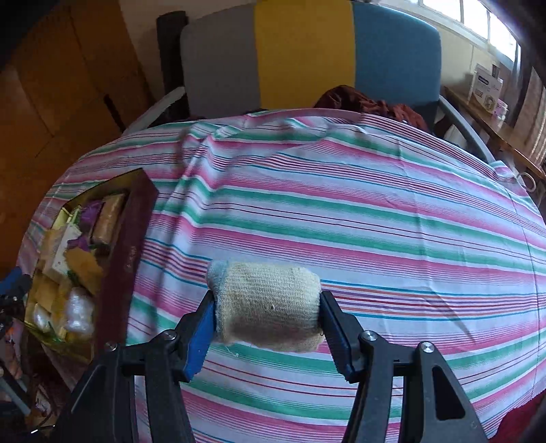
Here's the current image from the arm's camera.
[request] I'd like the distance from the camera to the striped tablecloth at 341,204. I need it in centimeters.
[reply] 24.9 centimetres.
